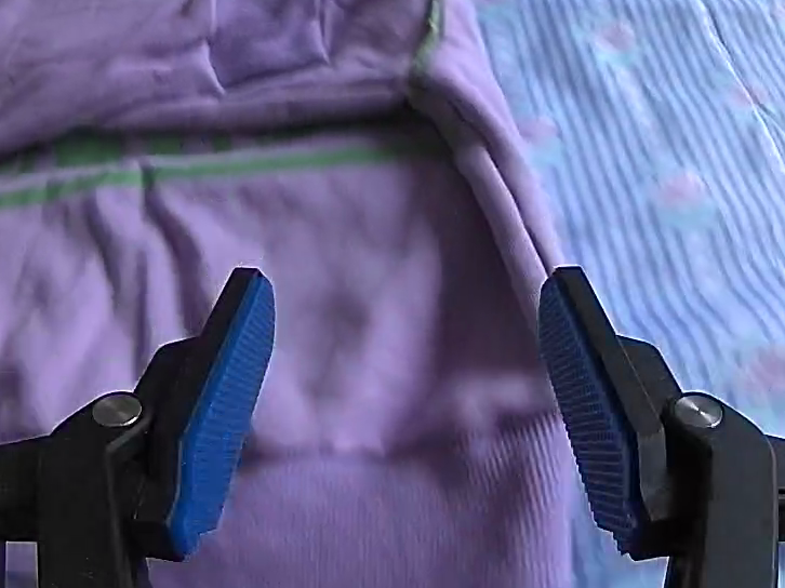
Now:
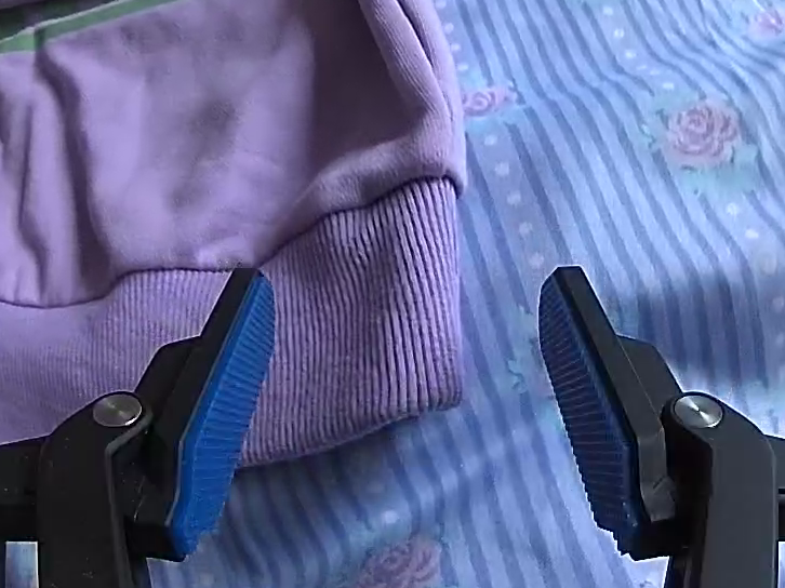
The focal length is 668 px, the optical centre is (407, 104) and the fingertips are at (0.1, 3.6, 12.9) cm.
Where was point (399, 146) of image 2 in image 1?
[530, 381]
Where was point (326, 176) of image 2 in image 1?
[463, 396]
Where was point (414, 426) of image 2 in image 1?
out of view
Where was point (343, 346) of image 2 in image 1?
[476, 543]
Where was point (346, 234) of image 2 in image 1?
[481, 453]
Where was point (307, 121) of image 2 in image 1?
[436, 331]
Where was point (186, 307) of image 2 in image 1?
[325, 490]
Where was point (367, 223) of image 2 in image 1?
[501, 446]
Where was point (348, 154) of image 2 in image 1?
[477, 373]
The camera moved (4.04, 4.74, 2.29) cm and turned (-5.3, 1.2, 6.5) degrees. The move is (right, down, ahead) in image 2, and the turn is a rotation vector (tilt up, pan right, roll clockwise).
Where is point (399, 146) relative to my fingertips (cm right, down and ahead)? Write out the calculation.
In image 1: (530, 381)
Lens distortion: too large to triangulate
Estimated depth ≈ 15.9 cm
Right of the camera = (x - centre x) · depth / focal length = (399 - 407) · 15.9 / 668 = -0.2 cm
Down from the camera = (y - centre y) · depth / focal length = (146 - 104) · 15.9 / 668 = 1.0 cm
Offset = (right, down, depth) - fingertips = (-0.2, 1.0, 15.9) - (0.1, 3.6, 12.9) = (-0.3, -2.6, 3.0) cm
Between the fingers? no
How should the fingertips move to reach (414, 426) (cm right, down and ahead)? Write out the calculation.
In image 1: out of view, so can't triangulate
Estimated depth ≈ 13.7 cm
Right of the camera ≈ 0.2 cm
Down from the camera ≈ 7.2 cm
Offset = (right, down, depth) - fingertips = (0.2, 7.2, 13.7) - (0.1, 3.6, 12.9) = (0.1, 3.6, 0.8) cm
Between the fingers? no
